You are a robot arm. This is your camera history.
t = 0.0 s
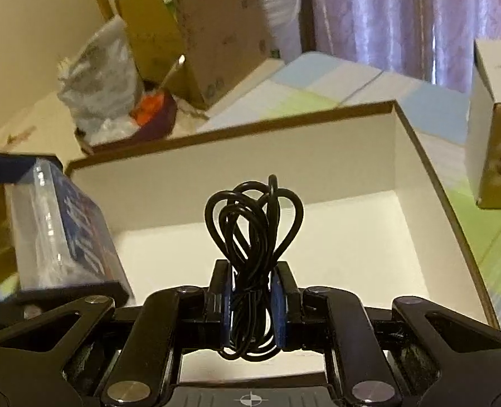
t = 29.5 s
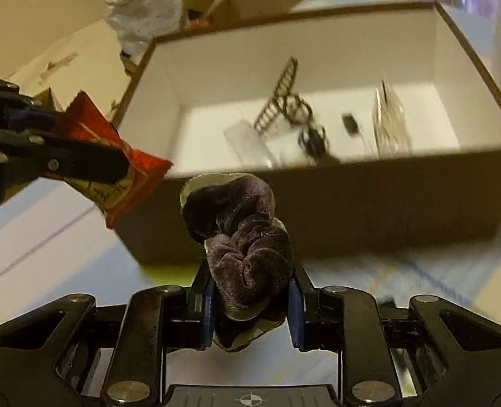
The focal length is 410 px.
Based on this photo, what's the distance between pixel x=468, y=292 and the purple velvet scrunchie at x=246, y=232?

A string stretched from pixel x=468, y=292 to the purple velvet scrunchie at x=246, y=232 would measure 279 mm.

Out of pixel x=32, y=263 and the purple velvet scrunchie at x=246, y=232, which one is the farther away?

Comparing pixel x=32, y=263 with the purple velvet scrunchie at x=246, y=232, the object at greater depth is pixel x=32, y=263.

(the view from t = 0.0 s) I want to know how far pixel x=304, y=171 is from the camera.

From where the picture was taken, pixel x=304, y=171 is about 401 mm away.

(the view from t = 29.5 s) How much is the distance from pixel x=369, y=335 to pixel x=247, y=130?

The distance separating pixel x=369, y=335 and pixel x=247, y=130 is roughly 359 mm.

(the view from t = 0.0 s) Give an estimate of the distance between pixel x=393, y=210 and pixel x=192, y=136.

The estimated distance from pixel x=192, y=136 to pixel x=393, y=210 is 214 mm.

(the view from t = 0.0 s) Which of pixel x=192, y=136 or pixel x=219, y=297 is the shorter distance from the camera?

Of pixel x=192, y=136 and pixel x=219, y=297, the one in front from the camera's view is pixel x=219, y=297.

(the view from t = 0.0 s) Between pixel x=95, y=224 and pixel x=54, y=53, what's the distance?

distance from pixel x=95, y=224 to pixel x=54, y=53 is roughly 1599 mm

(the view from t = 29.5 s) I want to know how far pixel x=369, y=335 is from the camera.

The camera is separated from pixel x=369, y=335 by 76 mm.

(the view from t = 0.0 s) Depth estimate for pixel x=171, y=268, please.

Looking through the camera, pixel x=171, y=268 is about 426 mm away.

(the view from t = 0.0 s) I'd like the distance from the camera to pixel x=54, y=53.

Looking through the camera, pixel x=54, y=53 is about 1470 mm away.

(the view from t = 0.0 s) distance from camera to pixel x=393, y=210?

Measured from the camera, pixel x=393, y=210 is 411 mm away.

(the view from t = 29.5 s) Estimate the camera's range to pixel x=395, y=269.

The range from the camera to pixel x=395, y=269 is 341 mm.

